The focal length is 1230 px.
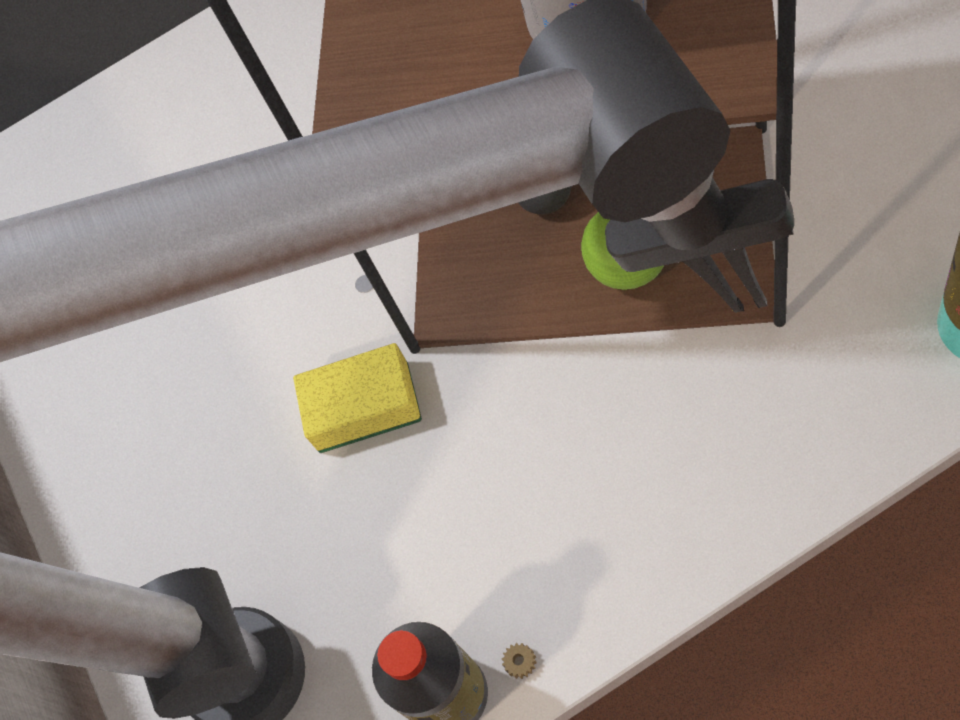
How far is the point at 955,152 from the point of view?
104.9cm

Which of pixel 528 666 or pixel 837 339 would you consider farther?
pixel 837 339

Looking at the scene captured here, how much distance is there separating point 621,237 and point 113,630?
39.3 cm

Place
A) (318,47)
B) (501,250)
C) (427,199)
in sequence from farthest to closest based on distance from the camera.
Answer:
(318,47), (501,250), (427,199)

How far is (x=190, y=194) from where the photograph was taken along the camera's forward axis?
1.670 feet

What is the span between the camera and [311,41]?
1.25 metres

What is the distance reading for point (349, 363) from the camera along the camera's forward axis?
1.04 metres

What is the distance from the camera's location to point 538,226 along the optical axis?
3.590ft

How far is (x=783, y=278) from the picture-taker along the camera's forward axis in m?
0.94

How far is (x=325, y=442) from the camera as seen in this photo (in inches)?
40.61

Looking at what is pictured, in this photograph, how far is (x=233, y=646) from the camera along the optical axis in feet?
2.79

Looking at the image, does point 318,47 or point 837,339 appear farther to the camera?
point 318,47

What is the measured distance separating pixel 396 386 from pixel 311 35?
0.44 meters

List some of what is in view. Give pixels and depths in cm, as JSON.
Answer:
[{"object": "gear", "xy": [513, 655], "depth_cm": 93.1}, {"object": "bottle", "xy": [428, 675], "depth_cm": 82.7}]

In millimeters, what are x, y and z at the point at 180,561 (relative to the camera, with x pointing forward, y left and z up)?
(1032, 250, -168)

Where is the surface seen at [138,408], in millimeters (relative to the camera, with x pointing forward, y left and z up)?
(1106, 306, -43)

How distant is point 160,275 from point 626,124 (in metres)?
0.21

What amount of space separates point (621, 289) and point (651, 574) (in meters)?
0.25
